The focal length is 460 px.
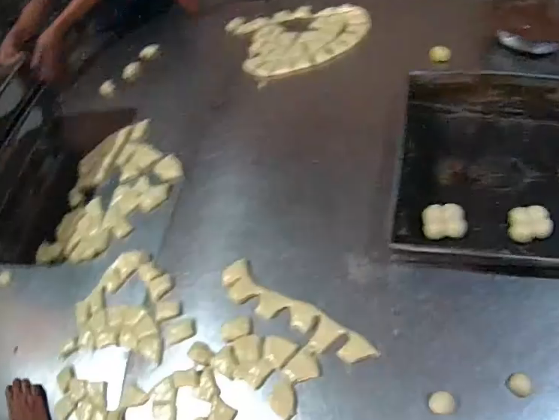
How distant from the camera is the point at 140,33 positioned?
50.93 inches

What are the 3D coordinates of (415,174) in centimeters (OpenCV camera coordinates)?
(22.1, -6.1, 73.5)

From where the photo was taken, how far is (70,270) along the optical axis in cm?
87.8

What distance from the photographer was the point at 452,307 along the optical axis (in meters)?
0.622

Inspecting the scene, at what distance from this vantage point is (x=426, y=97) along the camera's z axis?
0.786 m

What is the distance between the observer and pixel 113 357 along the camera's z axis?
74.6cm

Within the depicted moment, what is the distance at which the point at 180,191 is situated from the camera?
893mm

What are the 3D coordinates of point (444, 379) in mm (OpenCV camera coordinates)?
(218, 228, 566)

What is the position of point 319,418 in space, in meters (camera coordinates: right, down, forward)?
(0.047, 0.286, 0.593)

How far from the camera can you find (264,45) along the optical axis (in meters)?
1.055

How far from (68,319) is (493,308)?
75.7cm

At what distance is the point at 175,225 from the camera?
2.789ft

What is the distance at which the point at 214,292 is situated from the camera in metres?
0.740
